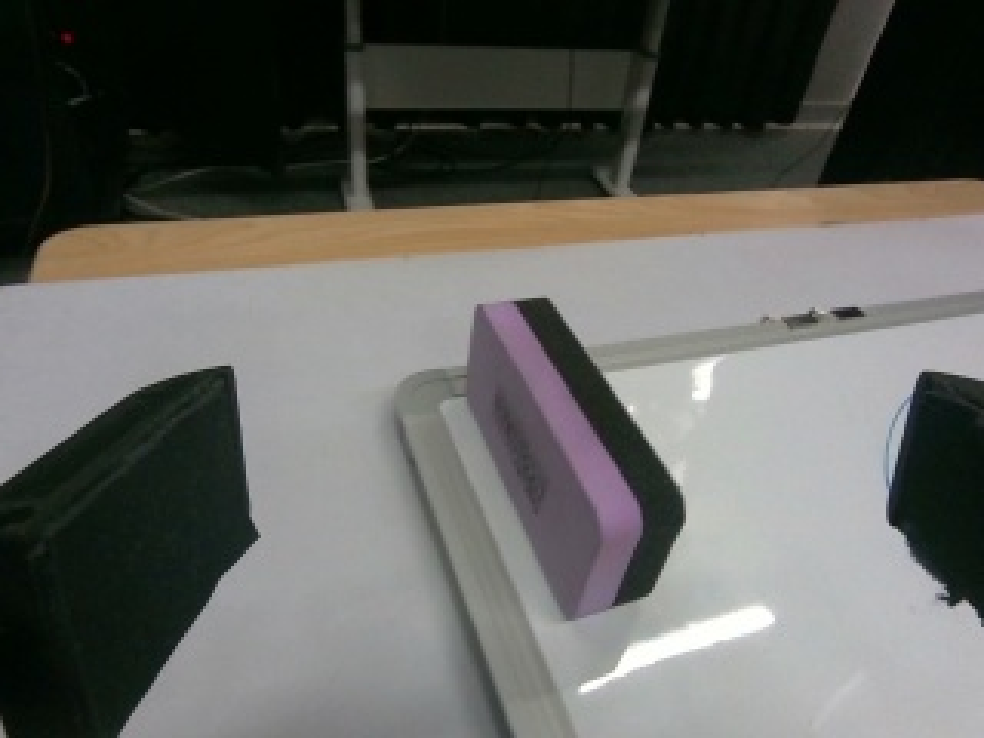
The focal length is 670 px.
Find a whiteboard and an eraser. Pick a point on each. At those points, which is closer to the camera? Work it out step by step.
Whiteboard: pixel (794, 638), depth ≈ 21.1 cm
Eraser: pixel (588, 481), depth ≈ 18.4 cm
Compare the depths: 18.4 < 21.1
Answer: eraser
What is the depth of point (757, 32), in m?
2.227
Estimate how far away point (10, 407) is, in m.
0.263
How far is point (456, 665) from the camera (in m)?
0.203
